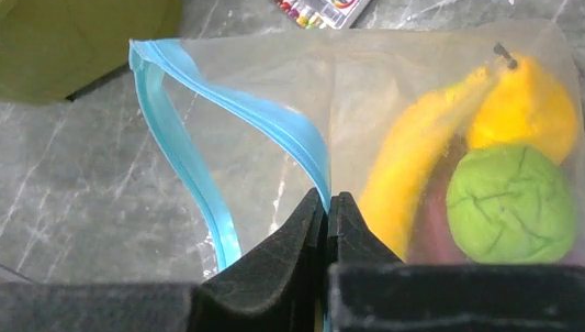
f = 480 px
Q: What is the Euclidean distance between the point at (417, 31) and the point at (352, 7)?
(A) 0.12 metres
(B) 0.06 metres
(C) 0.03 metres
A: (B)
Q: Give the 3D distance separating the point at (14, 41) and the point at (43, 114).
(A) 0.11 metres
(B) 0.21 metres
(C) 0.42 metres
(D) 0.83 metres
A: (B)
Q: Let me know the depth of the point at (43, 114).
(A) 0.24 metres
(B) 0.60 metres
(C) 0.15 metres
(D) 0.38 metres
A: (B)
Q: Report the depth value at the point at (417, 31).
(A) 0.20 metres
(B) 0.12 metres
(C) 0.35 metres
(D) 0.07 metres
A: (C)
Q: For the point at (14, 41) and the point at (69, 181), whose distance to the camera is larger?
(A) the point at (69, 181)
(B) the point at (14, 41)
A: (A)
